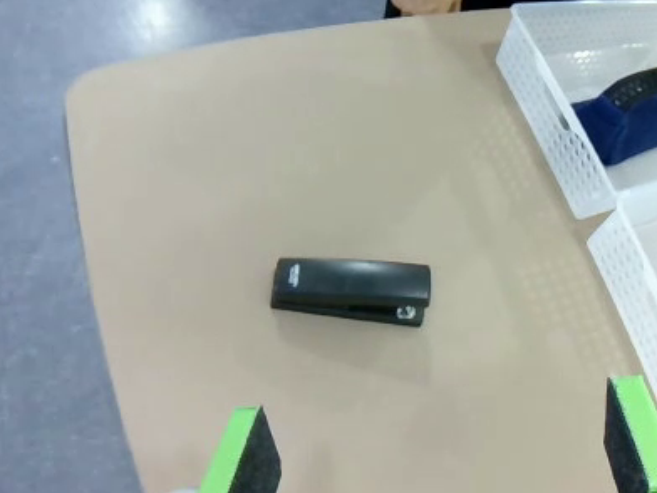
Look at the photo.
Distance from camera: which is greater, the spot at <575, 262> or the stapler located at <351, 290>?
spot at <575, 262>
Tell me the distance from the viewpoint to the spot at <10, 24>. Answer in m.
1.604
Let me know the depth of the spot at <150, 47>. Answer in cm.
163.4
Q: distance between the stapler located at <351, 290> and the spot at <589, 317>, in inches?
9.0
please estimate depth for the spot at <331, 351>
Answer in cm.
46.0
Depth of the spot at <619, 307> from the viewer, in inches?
19.9
